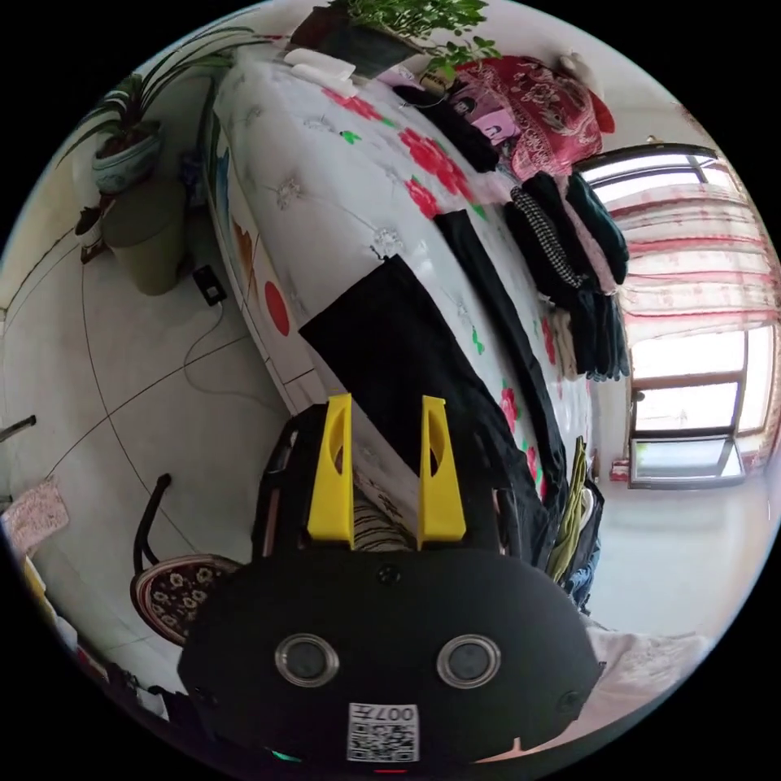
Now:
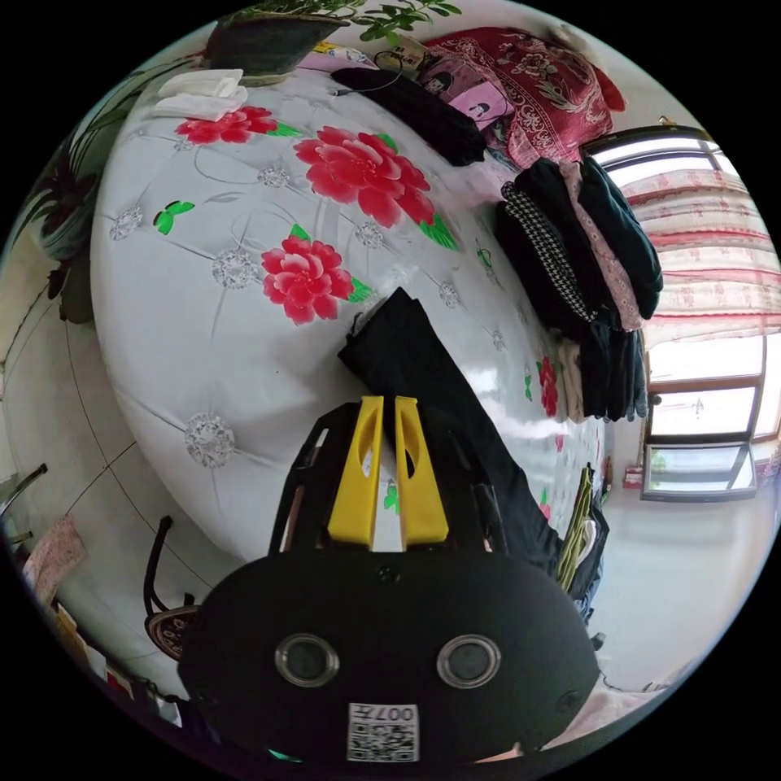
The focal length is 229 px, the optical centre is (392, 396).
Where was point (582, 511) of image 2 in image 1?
[580, 476]
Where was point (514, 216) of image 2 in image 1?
[521, 209]
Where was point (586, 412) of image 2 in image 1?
[578, 371]
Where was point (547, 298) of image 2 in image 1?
[543, 271]
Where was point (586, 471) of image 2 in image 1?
[580, 441]
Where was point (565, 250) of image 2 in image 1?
[556, 234]
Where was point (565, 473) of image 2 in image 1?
[565, 424]
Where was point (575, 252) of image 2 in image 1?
[564, 235]
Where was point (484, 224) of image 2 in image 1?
[499, 214]
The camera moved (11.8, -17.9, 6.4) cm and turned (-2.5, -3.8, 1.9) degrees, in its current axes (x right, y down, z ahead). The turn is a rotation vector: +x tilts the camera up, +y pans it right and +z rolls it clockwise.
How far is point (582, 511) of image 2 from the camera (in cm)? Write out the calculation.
In image 1: (580, 476)
Lens distortion: too large to triangulate
Depth by eye ~ 68.1 cm
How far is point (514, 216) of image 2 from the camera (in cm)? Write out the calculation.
In image 1: (521, 209)
Lens distortion: too large to triangulate
Depth by eye ~ 30.6 cm
